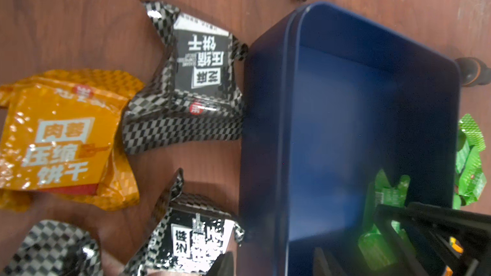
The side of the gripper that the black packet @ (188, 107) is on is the left.
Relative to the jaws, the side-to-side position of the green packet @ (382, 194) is 10.3 centimetres right.
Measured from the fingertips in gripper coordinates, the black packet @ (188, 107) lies 4.7 centimetres left, 4.8 centimetres up and 4.8 centimetres forward.
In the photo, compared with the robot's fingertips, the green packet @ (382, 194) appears higher.
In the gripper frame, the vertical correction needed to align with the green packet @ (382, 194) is 5.6 centimetres down.
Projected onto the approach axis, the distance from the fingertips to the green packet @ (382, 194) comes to 10.2 centimetres.
